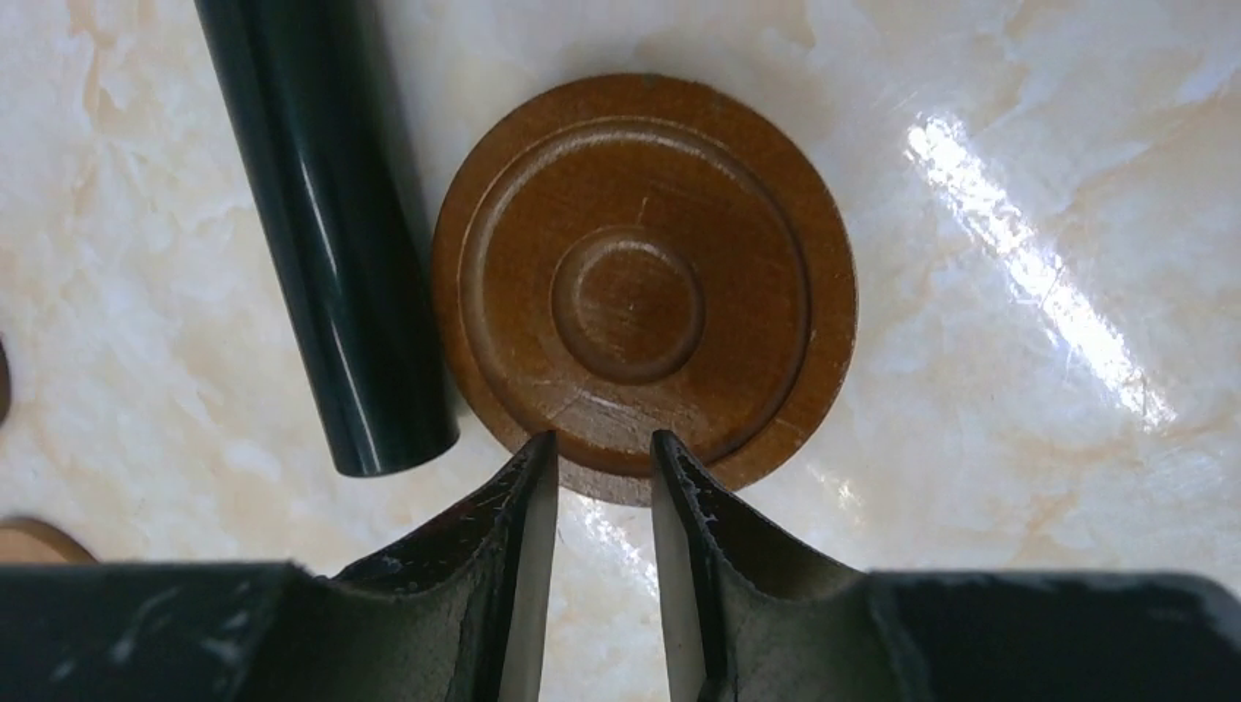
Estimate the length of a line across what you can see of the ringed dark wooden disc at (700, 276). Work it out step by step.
Physical size ≈ 10.6 cm
Edges: (439, 321), (849, 252)
Size in pixels = √((849 − 439)² + (321 − 252)²) = 416 px
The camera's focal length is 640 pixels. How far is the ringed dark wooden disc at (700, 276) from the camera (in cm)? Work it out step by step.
Distance from the camera = focal length × physical size ÷ size in pixels = 640 × 10.6 ÷ 416 = 16.3 cm
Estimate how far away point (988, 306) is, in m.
0.14
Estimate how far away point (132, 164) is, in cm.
20.4
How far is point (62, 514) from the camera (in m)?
0.27
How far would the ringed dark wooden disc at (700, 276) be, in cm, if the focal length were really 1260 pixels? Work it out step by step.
Distance from the camera = focal length × physical size ÷ size in pixels = 1260 × 10.6 ÷ 416 = 32.1 cm
